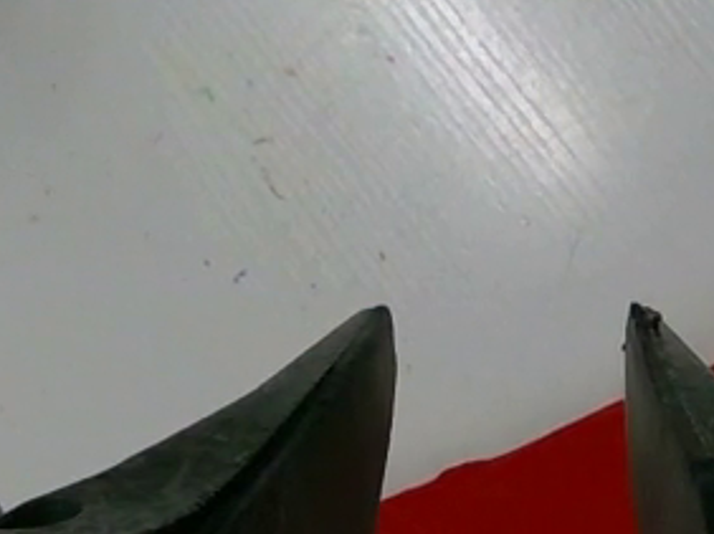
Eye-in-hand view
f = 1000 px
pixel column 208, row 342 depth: 39.9 centimetres
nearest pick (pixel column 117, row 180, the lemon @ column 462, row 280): not in this picture
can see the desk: true
